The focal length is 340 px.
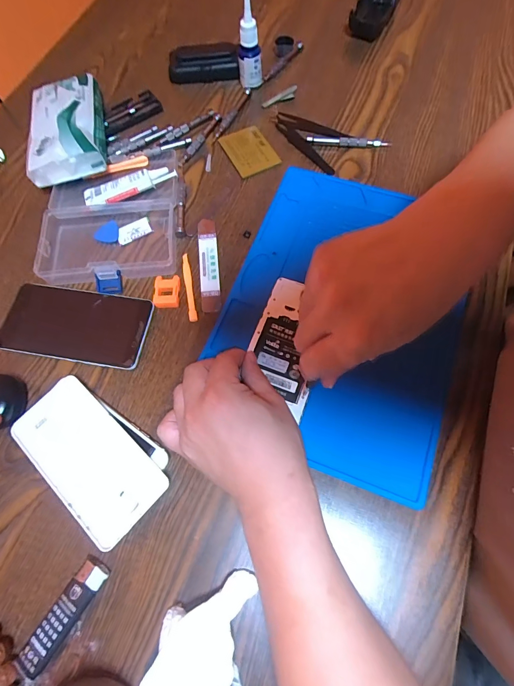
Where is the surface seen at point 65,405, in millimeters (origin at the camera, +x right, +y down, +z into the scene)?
(-179, 59, 314)

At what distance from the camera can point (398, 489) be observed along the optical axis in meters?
0.285

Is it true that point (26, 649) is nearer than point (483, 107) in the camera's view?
Yes

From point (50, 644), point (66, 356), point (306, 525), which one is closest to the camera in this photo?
point (306, 525)

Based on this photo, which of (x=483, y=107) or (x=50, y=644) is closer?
(x=50, y=644)

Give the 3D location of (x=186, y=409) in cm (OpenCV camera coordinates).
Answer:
(-5.5, 5.2, 26.4)

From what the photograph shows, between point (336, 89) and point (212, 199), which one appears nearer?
point (212, 199)

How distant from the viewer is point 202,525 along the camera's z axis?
0.285 metres

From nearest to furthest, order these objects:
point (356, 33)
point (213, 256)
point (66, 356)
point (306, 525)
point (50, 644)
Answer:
1. point (306, 525)
2. point (50, 644)
3. point (66, 356)
4. point (213, 256)
5. point (356, 33)

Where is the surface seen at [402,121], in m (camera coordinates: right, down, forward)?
(0.190, -0.289, 0.440)

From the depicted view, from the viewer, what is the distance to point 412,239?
20.6cm

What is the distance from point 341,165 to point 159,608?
1.610 ft

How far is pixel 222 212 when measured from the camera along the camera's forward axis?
40.0cm

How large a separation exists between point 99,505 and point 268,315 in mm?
225

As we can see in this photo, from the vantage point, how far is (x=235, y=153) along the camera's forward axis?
16.79 inches

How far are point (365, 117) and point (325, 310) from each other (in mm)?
376

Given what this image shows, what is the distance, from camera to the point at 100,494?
11.23 inches

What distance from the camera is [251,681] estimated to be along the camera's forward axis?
9.73 inches

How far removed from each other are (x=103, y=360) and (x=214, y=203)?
22.2 centimetres

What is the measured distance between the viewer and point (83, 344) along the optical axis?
33.9cm

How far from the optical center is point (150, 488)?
0.284 meters

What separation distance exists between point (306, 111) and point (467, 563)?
1.744 feet

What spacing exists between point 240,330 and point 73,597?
25.7 cm
